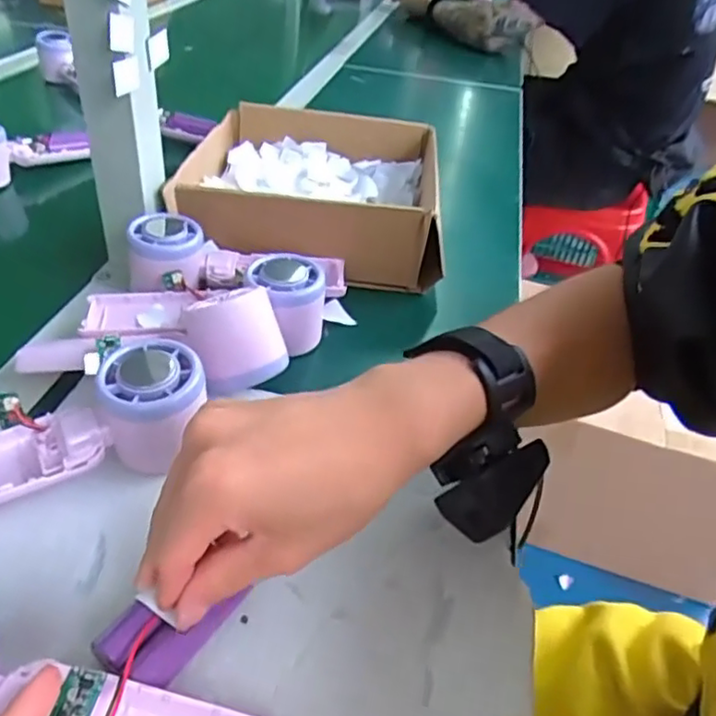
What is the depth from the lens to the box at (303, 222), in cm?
58.1
